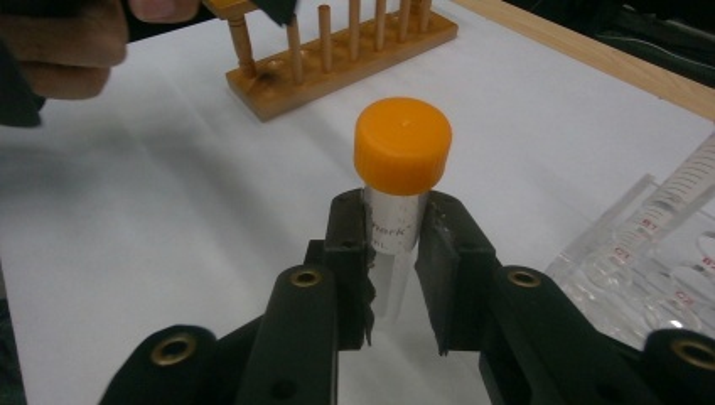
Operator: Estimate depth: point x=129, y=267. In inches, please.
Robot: Its depth is about 8.9 inches.
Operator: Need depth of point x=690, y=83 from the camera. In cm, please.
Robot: Roughly 38.2 centimeters.
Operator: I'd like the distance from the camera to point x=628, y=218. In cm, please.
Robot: About 16.1 centimeters from the camera.
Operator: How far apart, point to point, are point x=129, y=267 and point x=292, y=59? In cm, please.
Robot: Estimated: 20.0 centimeters.
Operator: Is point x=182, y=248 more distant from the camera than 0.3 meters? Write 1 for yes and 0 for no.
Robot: 0
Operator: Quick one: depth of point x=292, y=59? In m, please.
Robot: 0.307 meters from the camera.
